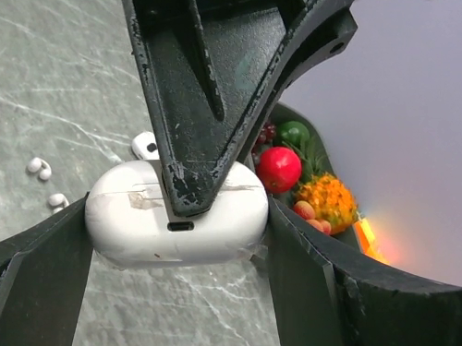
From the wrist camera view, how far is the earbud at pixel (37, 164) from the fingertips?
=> Approx. 30.9 centimeters
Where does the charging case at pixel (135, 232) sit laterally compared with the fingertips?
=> 1.3 centimeters to the left
